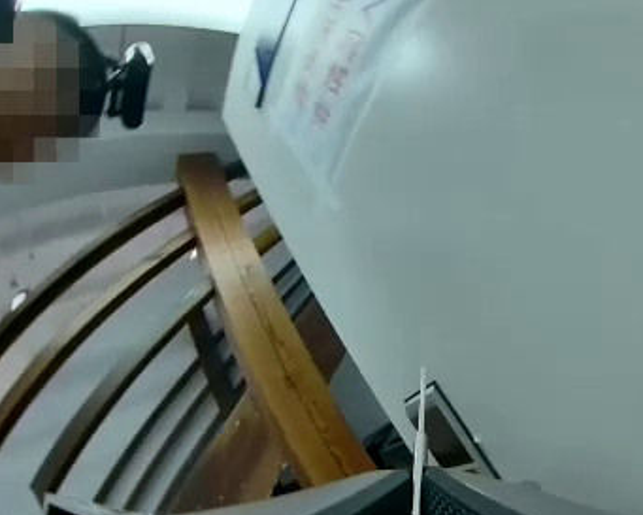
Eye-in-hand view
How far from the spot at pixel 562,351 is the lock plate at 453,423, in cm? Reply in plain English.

Straight line: 15.2 cm.

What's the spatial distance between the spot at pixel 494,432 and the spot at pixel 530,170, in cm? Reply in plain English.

Around 24.5 cm, point to point.

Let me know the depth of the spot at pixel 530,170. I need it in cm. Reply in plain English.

Roughly 17.5 cm from the viewpoint.

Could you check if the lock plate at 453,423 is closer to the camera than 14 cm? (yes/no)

no

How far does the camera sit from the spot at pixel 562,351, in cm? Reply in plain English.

Estimated at 15.3 cm.

